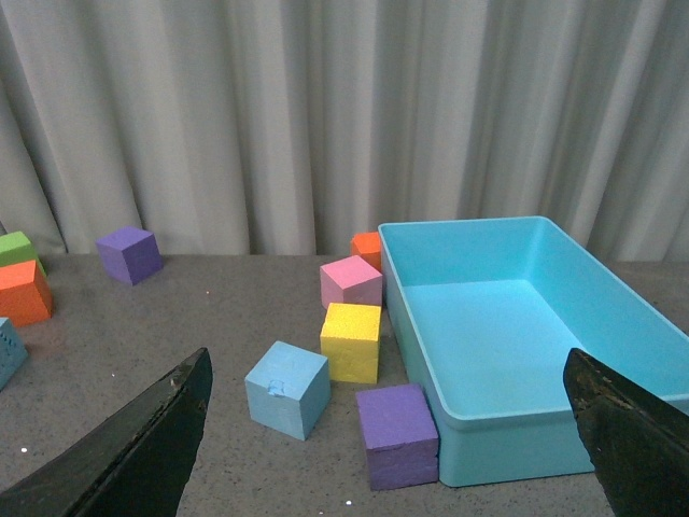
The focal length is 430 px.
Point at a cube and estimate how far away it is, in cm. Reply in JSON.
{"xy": [287, 382], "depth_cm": 39.7}
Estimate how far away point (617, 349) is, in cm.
45.4
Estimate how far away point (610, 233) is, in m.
0.722
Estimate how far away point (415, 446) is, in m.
0.337
